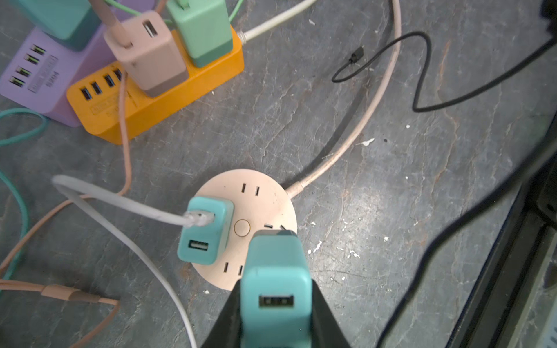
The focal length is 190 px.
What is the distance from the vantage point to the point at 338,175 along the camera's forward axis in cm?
21.8

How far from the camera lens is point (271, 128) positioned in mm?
215

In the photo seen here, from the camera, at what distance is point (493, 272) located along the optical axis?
0.22 m

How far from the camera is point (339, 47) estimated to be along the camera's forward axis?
23.4 centimetres

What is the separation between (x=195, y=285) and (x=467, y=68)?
40.3 cm

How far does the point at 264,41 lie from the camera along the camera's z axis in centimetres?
22.5

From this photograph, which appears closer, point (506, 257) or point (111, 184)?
point (111, 184)

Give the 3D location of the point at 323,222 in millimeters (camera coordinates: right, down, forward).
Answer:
(50, 47, 210)

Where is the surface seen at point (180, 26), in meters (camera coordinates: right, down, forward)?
(-0.069, -0.101, 0.139)

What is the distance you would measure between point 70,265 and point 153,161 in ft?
0.38

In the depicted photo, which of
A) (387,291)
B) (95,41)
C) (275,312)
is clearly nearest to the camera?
(275,312)

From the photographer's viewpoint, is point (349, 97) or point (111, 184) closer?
point (111, 184)

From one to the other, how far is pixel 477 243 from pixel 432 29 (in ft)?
0.83

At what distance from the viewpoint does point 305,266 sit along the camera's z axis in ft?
0.24

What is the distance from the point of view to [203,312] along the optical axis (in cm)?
19.0

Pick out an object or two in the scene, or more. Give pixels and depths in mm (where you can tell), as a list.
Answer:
- black cable (415, 107)
- teal plug (276, 264): 70 mm
- charger (207, 229)

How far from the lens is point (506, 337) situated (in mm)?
216

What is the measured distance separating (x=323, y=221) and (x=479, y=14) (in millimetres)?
334
